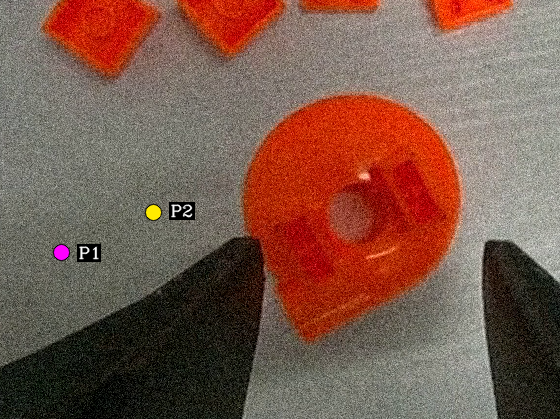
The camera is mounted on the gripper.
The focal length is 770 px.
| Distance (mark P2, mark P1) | 2.1 cm. |
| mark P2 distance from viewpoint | 17.0 cm. |
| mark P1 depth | 17.2 cm. |
